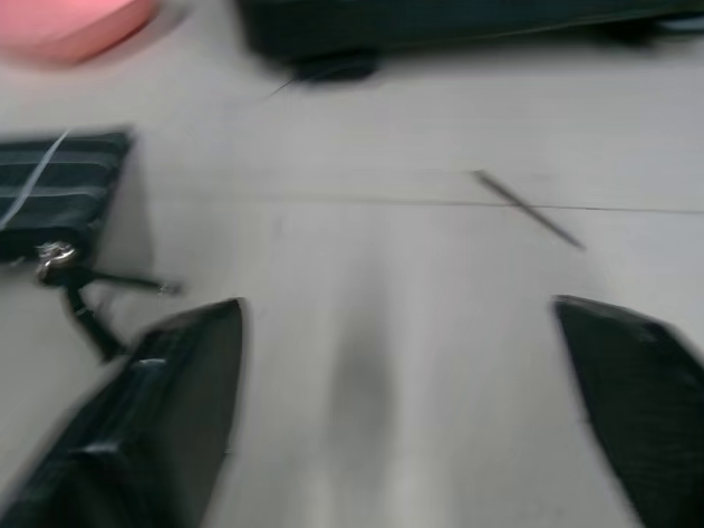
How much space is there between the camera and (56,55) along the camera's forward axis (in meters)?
0.32

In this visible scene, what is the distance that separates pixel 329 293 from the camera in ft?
0.61

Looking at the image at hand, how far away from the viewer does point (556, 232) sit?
20.4 cm

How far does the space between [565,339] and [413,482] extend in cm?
7.1

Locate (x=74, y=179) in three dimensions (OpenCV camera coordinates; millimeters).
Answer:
(-120, -37, 188)

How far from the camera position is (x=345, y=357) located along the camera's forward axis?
167mm

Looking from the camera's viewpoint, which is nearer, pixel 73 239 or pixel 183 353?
pixel 183 353

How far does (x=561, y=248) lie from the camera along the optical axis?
0.20 meters

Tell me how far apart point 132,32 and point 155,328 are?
377 millimetres

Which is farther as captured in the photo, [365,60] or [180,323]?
[365,60]

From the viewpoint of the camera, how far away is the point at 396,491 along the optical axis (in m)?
0.14

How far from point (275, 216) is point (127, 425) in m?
0.17

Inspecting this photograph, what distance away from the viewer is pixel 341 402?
15.5 centimetres

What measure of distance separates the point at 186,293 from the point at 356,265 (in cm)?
7.5

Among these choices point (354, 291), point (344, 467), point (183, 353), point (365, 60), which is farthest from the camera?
point (365, 60)

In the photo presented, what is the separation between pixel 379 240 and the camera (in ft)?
0.68

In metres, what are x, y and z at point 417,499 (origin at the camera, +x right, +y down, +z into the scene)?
(0.020, 0.072, 0.133)

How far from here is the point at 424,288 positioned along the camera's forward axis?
0.611 ft

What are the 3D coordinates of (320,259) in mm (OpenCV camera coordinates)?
(-14, -2, 199)

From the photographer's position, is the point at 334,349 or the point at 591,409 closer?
the point at 591,409

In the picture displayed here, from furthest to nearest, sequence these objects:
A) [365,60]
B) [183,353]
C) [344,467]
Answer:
[365,60], [344,467], [183,353]

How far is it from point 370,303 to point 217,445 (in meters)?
0.11
